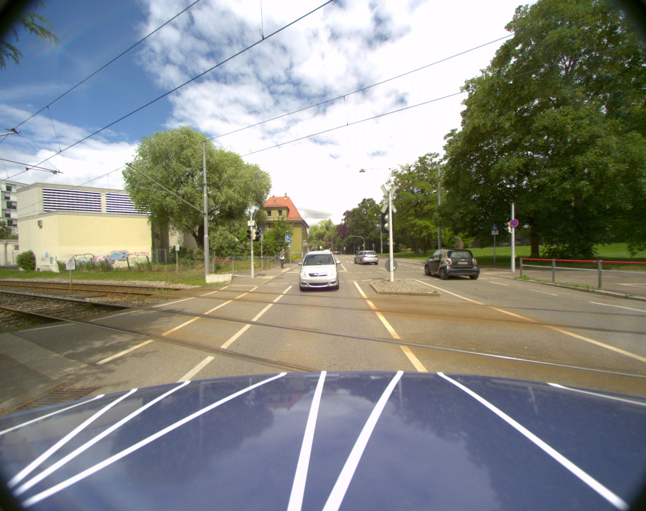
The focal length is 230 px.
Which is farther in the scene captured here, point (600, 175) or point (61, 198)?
point (61, 198)

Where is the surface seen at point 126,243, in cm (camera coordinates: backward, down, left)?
(-2927, -187, 2554)

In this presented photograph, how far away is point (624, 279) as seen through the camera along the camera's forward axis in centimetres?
850

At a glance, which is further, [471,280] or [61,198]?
[61,198]

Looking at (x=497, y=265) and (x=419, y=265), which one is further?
(x=419, y=265)

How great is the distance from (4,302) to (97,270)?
16.1 m

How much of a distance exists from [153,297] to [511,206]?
75.8ft

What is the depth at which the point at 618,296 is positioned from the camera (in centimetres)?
661

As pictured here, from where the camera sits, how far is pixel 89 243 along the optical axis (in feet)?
91.0

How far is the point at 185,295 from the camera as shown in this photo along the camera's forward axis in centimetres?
983

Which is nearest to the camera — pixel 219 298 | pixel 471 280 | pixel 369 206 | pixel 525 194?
pixel 219 298

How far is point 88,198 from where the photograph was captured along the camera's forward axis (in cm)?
3049

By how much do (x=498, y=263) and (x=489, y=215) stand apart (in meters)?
3.76

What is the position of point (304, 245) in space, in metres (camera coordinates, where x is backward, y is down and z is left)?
(-41.46, -2.35, 3.62)

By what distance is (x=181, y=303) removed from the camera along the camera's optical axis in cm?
830

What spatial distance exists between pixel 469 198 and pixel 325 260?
1317 cm

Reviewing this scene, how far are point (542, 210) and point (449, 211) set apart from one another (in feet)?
18.3

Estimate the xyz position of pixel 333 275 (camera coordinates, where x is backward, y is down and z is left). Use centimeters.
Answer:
(-923, 69, -36)

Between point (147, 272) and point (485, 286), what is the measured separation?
25.8 metres

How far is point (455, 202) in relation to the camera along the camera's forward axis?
17.6 metres

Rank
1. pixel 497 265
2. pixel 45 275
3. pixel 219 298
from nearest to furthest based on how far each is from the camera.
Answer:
pixel 219 298 → pixel 497 265 → pixel 45 275

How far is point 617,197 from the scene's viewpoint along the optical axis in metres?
10.6

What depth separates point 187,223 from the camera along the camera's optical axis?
91.5 feet
